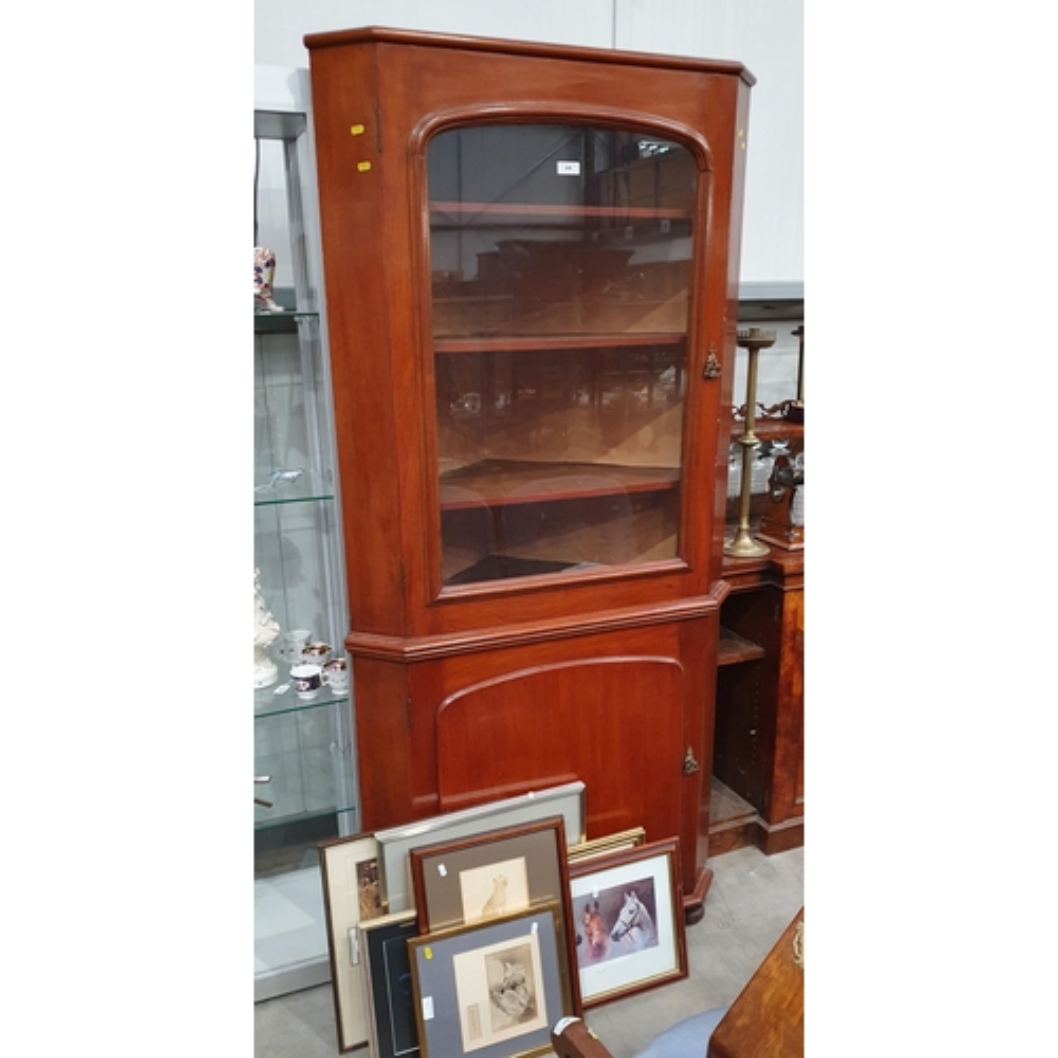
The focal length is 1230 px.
Judging by the image, how wide do you think the glass door panel is? Say it as you would aloud. fifty-one centimetres
Guess the length of the glass door panel. Say it as you would aloud. ninety-one centimetres
How long is the ceramic figurine @ 263,640 in reality? Say it as you would aloud. twenty-five centimetres
Looking at this picture, how long is the framed pencil sketch @ 343,925? Say it as you would aloud. forty-three centimetres
Whats the length of the brass candlestick @ 748,443
Say it as you would aloud. fifty-two centimetres
Say the depth of the mahogany corner cabinet @ 534,415. Say it as you would aloud. two hundred fifty-eight centimetres
distance from camera to the ceramic figurine @ 263,640? Say it as you would aloud. two hundred sixty-five centimetres
